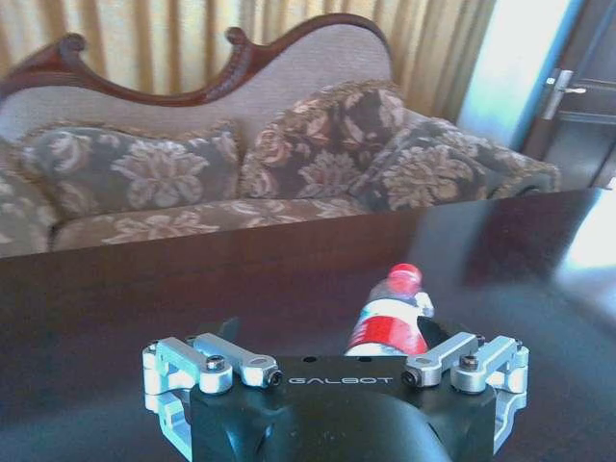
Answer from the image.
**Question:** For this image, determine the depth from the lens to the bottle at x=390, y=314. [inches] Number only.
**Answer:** 12.1

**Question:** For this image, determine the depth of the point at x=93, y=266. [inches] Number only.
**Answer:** 15.8

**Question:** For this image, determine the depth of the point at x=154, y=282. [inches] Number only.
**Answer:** 15.5

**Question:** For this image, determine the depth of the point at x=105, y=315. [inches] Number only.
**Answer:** 13.7

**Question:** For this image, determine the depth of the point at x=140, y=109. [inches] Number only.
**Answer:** 54.3

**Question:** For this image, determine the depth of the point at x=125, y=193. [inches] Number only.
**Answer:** 48.4

